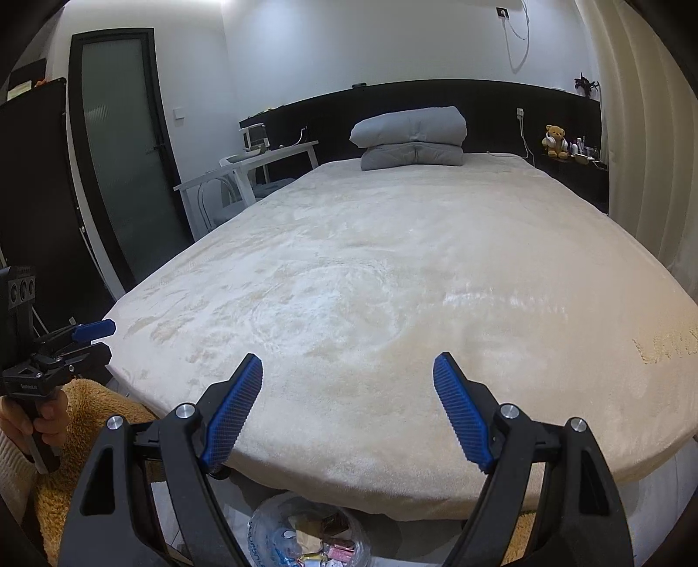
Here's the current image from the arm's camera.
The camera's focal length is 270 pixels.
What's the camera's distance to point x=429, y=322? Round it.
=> Close to 34 centimeters.
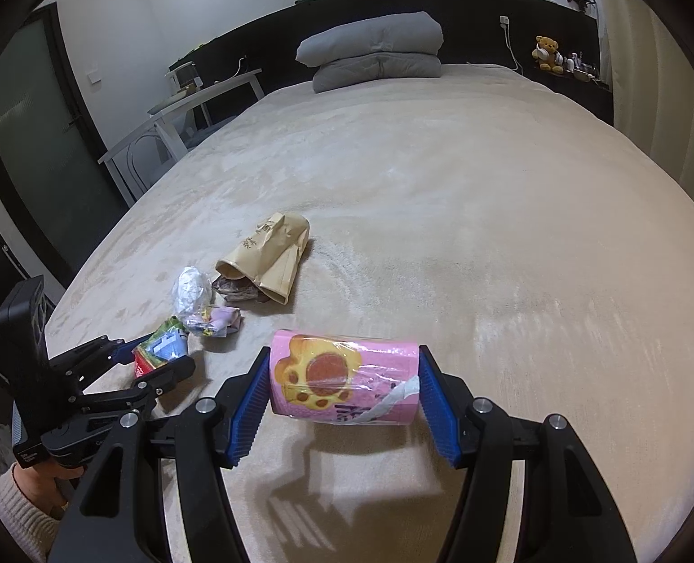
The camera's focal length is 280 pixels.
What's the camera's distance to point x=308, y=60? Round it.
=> Close to 99 centimeters.
